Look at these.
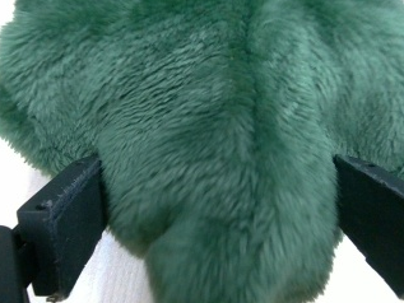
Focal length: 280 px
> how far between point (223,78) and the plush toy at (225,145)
2.3 cm.
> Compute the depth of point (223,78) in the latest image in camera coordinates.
8.8 cm.
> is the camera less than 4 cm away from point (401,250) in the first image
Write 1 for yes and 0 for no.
0
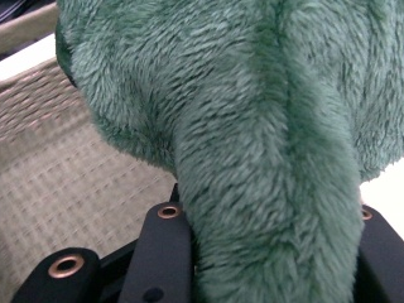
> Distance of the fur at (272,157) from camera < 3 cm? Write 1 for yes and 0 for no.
0
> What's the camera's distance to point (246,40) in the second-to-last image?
9.2 cm.
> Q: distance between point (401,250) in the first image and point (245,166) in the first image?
4.5 cm.
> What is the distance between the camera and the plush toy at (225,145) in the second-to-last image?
8.1 cm.
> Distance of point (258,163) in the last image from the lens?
6.1 cm.
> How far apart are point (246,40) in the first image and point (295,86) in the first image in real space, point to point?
2.2 cm.
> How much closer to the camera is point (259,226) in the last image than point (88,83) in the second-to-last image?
3.4 cm.
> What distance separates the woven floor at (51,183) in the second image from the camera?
30.7 cm.
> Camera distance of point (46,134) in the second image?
33.2 cm.
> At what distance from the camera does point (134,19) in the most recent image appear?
7.5 cm.
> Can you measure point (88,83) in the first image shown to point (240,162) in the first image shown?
5.9 cm.
